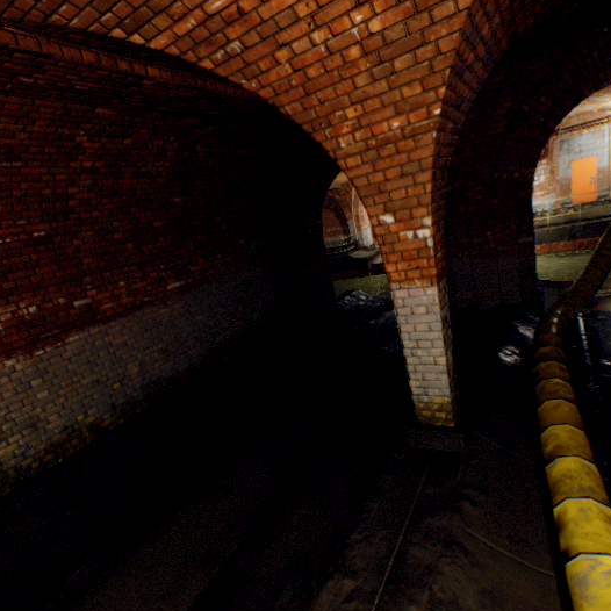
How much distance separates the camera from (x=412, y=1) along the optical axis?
235 centimetres

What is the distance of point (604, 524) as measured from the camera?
235 centimetres

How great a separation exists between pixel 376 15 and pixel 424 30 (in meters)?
0.32

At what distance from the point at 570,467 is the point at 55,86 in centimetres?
562

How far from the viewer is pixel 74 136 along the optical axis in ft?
15.4

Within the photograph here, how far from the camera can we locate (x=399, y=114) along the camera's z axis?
9.57 feet

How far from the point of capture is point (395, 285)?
3.66 m

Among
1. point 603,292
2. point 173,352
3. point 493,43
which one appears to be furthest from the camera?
point 603,292

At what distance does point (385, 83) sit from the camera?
2788mm

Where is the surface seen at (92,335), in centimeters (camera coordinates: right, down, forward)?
(-318, 47, 580)

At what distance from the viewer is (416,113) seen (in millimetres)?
2863

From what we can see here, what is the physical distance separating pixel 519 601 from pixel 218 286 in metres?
6.89

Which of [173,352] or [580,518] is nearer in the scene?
[580,518]

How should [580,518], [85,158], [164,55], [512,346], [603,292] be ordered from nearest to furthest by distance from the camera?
1. [580,518]
2. [164,55]
3. [85,158]
4. [512,346]
5. [603,292]

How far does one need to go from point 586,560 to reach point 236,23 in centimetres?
422

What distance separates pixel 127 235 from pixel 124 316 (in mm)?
1297

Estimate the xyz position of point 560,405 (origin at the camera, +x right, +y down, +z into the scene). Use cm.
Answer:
(267, 106, 365)

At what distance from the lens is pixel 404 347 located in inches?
151

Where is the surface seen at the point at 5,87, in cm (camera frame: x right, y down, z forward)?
(-256, -186, 351)

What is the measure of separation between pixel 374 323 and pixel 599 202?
15.6 meters

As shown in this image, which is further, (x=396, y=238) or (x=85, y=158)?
(x=85, y=158)

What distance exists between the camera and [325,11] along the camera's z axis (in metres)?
2.51

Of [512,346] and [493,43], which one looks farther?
[512,346]
